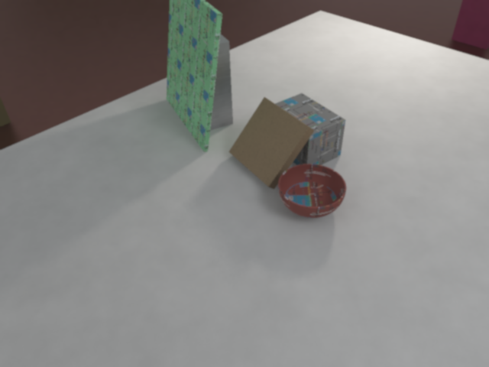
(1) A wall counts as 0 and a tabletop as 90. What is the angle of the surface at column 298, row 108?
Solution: 90°.
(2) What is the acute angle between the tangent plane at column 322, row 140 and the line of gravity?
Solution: 0°.
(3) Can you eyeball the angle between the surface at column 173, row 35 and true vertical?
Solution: 10°.
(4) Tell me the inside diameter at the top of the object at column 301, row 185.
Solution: 3.2 in.
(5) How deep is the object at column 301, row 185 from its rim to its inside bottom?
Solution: 1.1 in.
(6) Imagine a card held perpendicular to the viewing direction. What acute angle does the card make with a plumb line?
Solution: 41°.
